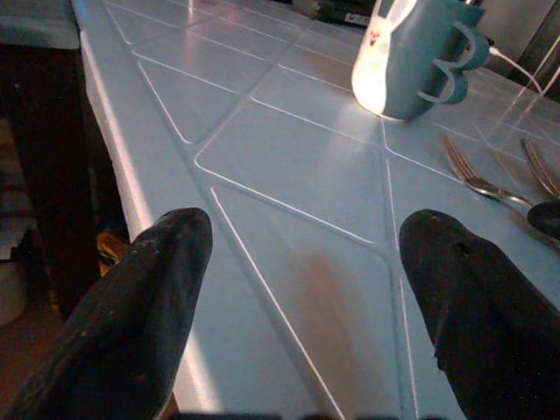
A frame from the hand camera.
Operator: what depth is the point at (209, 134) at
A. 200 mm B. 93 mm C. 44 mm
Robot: A.
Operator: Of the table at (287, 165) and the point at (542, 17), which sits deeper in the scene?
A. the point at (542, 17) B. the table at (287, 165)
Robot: A.
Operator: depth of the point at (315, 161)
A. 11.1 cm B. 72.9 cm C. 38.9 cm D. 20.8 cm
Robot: D.
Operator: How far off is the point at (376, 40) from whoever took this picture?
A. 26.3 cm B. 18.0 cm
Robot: A.
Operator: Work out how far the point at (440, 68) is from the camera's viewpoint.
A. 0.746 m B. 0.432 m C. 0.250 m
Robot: C.
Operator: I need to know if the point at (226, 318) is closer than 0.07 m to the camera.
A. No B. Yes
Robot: A.
